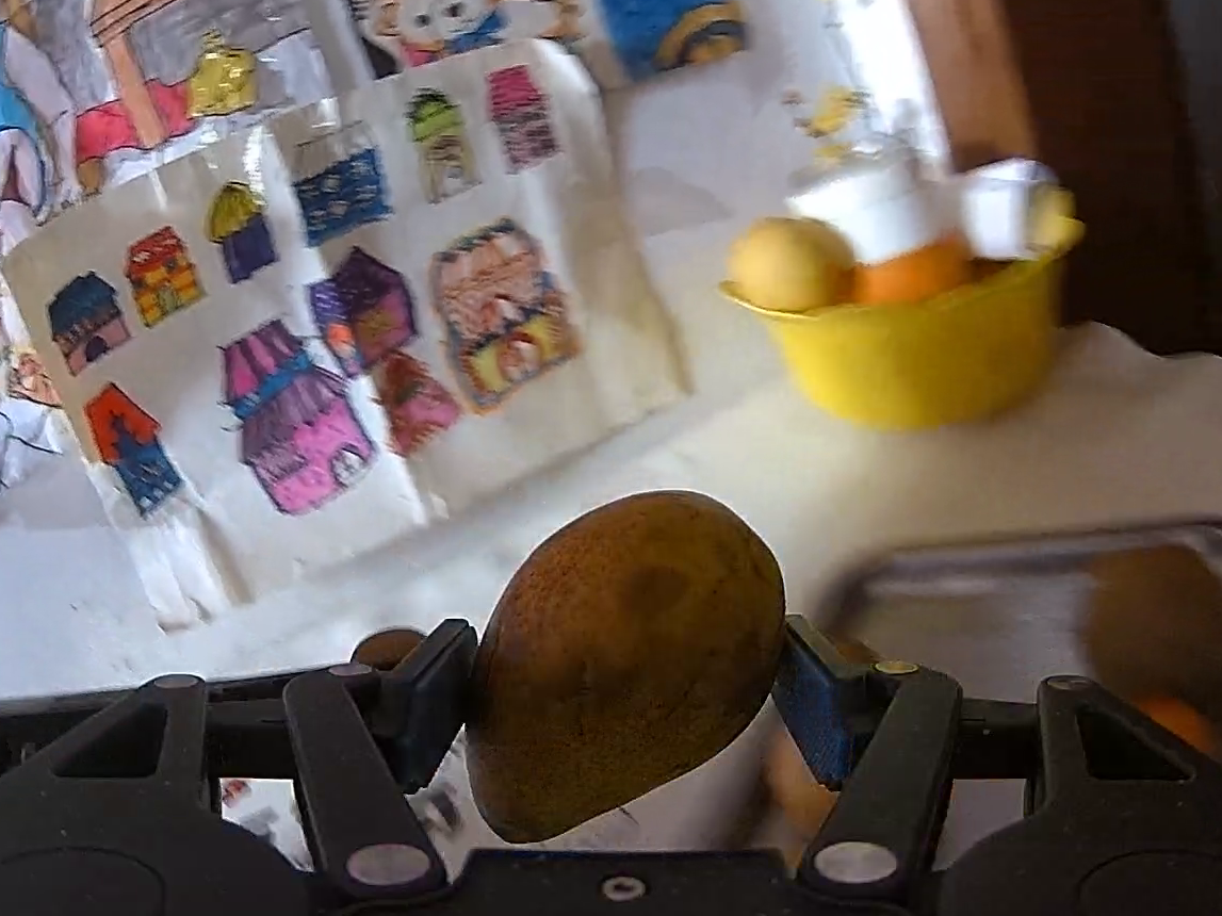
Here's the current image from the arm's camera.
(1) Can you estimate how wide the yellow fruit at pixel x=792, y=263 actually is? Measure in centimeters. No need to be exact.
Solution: 7 cm
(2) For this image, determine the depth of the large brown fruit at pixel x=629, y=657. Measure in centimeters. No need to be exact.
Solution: 11 cm
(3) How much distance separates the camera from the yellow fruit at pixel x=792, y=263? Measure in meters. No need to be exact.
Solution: 0.39 m
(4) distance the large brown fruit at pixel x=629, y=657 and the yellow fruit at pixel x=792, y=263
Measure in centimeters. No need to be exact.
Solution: 32 cm
